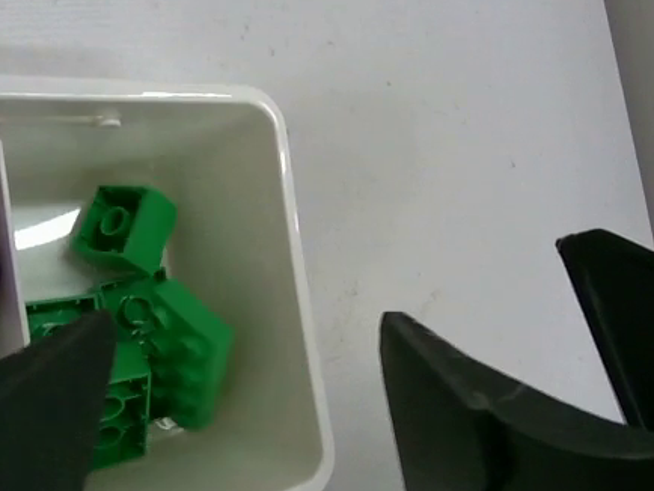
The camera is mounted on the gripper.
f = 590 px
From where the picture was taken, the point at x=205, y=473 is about 0.209 meters away.
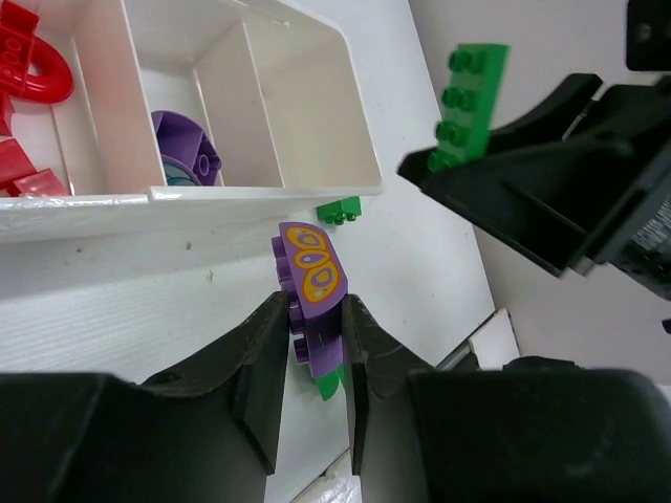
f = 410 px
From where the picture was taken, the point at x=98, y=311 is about 0.235 meters away.
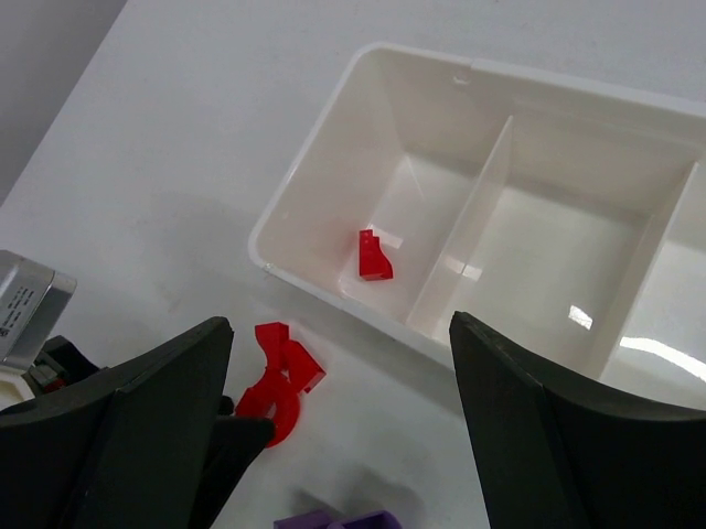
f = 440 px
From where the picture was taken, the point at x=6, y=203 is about 0.461 meters away.
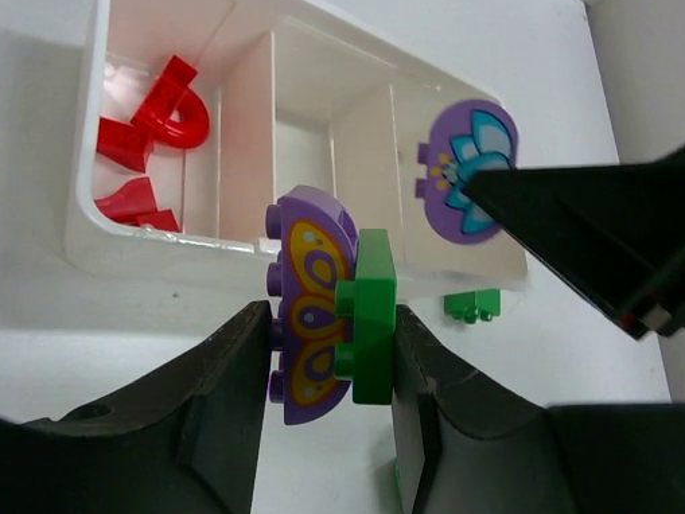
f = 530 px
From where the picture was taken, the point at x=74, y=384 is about 0.246 meters away.
